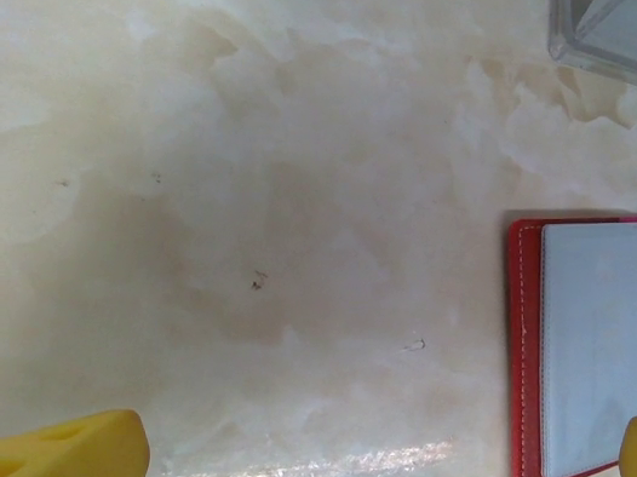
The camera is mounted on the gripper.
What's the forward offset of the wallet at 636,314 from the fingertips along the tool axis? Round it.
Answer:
I'd say 10cm.
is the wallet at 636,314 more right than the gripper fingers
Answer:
Yes
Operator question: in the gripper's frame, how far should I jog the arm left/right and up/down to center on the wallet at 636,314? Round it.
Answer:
Go 10cm to the right and 3cm down.
